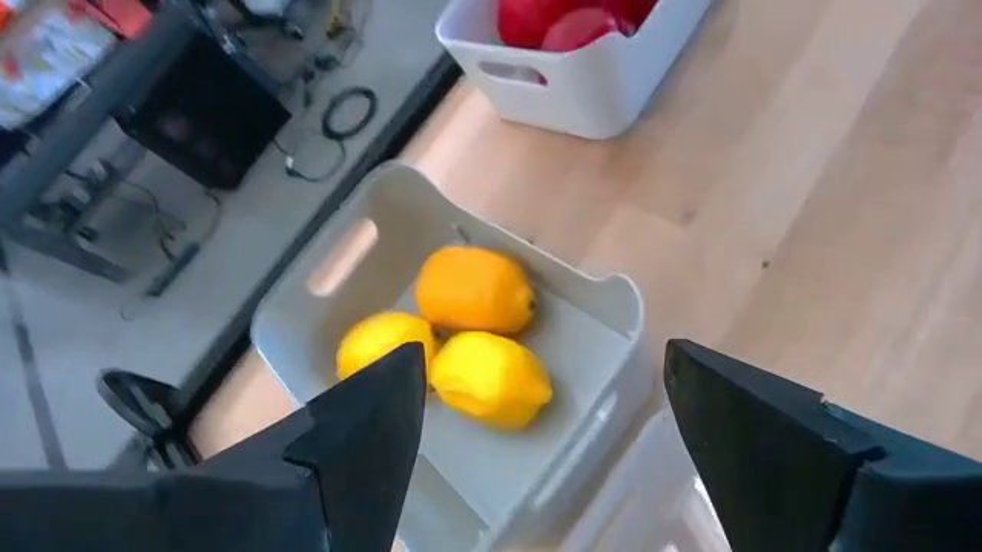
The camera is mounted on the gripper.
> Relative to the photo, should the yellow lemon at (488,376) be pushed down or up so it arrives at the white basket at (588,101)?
Up.
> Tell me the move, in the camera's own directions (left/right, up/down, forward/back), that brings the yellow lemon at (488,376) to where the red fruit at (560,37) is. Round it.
Right: 4 centimeters, up: 20 centimeters and forward: 6 centimeters.
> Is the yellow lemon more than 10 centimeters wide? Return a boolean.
False
